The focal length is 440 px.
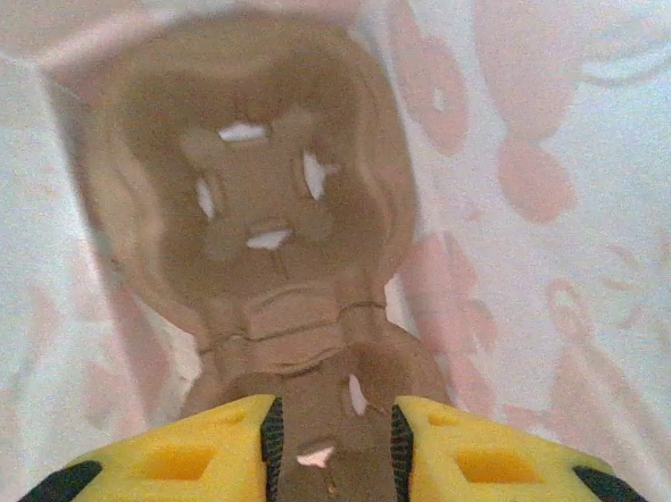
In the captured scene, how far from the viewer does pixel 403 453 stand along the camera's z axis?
0.079m

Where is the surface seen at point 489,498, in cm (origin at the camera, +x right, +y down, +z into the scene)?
(2.0, 3.2, 5.6)

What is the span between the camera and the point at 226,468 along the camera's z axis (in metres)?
0.062

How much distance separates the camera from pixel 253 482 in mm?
67

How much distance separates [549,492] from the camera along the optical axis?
5.6 cm

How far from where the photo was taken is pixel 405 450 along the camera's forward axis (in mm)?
78

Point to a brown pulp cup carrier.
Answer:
(262, 210)

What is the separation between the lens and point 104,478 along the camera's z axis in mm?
59

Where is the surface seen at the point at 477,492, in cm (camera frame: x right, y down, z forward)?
(1.8, 3.1, 5.7)

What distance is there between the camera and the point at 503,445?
6.8cm

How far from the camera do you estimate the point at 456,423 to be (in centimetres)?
7.6

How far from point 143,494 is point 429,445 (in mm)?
41
